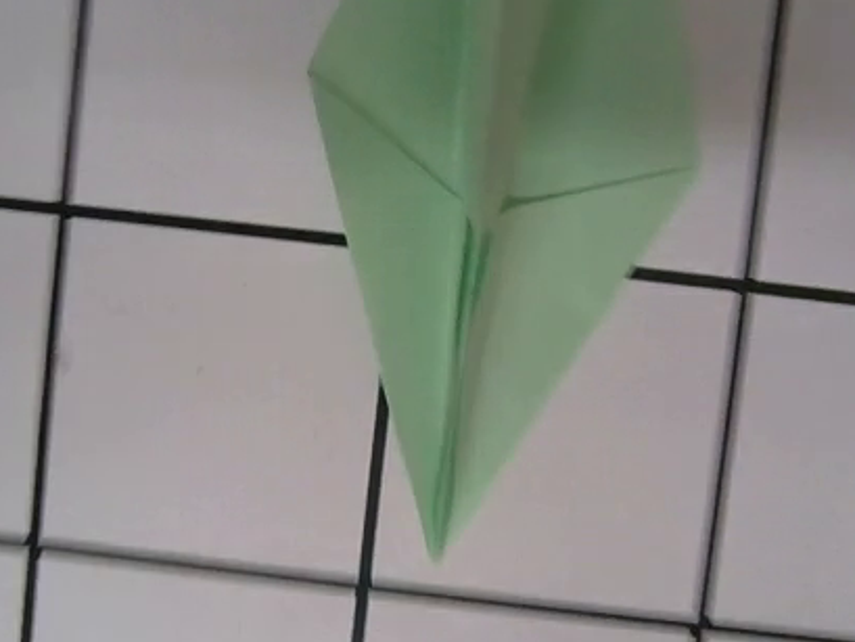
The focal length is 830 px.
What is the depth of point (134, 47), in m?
0.24
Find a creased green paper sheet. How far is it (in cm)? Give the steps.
Position in the image: (500, 86)
Edges: (347, 235), (686, 184)
Span in the image = sqrt((686 - 347)**2 + (235 - 184)**2) = 343 px
Physical span ~ 9.8 cm
Distance from the camera = focal length * physical span / span in the image = 830 * 9.8 / 343 = 23.7 cm
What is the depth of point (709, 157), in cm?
23.5
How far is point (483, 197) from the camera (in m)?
0.24
